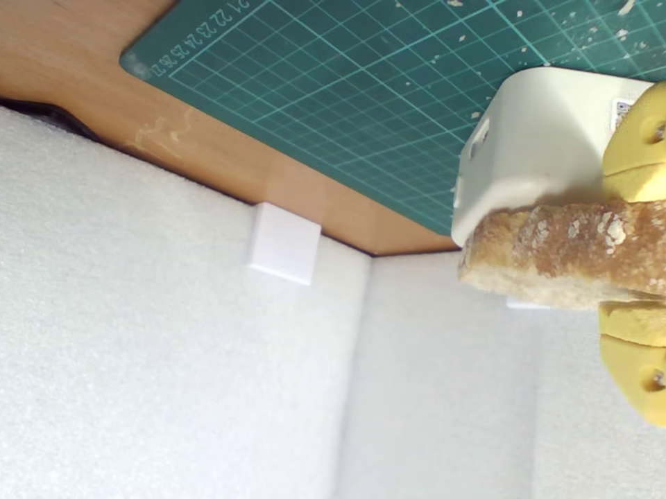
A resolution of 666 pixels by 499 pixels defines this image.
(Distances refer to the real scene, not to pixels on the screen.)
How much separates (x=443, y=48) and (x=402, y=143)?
9.6 centimetres

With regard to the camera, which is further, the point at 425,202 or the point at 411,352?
the point at 411,352

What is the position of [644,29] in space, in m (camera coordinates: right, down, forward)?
(0.126, -0.089, 0.213)

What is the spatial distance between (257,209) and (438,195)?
18.8cm

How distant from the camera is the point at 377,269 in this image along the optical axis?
0.612 m

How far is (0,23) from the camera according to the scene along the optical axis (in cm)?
29.8

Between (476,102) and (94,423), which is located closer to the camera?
(476,102)

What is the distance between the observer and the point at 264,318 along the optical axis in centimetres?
51.2

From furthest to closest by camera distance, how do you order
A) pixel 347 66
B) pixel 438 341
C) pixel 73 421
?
pixel 438 341 > pixel 73 421 > pixel 347 66

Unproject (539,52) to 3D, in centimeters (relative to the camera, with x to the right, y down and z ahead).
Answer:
(9.3, -8.9, 23.8)

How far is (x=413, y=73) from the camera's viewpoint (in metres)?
0.269

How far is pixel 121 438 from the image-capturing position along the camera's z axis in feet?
1.355

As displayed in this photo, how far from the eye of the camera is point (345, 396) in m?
0.579

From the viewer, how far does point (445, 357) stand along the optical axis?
1.657 feet

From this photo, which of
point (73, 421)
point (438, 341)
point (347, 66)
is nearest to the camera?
point (347, 66)

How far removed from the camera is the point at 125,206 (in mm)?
431

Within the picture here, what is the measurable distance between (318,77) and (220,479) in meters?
0.372

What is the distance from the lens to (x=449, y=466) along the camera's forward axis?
46.7 cm

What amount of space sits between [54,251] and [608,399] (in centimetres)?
43.6

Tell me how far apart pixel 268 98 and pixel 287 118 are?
0.023m

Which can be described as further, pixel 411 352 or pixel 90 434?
pixel 411 352

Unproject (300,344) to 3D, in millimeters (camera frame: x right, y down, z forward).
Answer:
(-34, 101, 540)

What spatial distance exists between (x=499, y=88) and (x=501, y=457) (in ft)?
1.031
